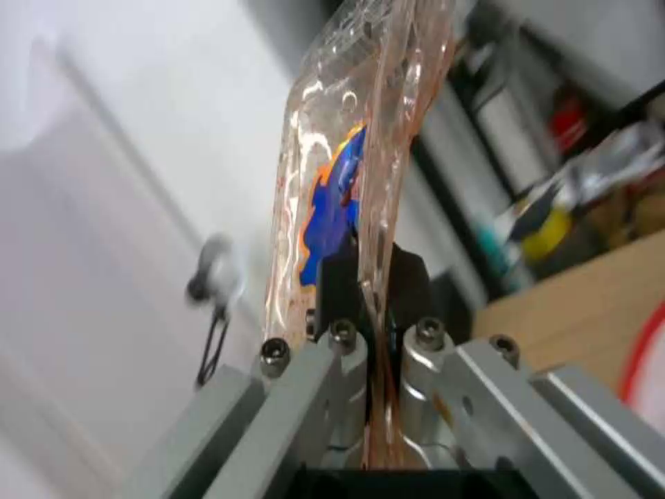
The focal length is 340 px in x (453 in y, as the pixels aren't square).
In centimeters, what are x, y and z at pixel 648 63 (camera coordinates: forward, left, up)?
(210.2, -198.5, 88.6)

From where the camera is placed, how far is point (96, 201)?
0.966 metres

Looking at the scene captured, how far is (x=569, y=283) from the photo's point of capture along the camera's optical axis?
585 mm

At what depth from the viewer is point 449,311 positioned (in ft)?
2.263

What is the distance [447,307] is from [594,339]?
9.85 inches

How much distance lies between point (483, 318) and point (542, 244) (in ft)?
1.789

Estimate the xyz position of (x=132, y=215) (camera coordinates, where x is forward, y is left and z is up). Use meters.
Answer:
(0.976, 0.586, 0.076)

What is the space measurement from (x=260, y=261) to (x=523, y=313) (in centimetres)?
64.0

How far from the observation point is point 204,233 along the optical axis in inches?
36.96

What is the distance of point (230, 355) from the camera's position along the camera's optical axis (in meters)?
1.010

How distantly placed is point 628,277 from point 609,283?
0.024 m

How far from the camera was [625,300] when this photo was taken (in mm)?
492

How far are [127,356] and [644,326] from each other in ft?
3.803

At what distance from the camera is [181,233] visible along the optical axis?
3.162 ft

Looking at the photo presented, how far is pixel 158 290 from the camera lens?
100.2 cm

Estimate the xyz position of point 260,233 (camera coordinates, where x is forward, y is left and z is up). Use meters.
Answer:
(0.916, 0.197, 0.036)

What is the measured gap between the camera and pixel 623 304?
0.492 m
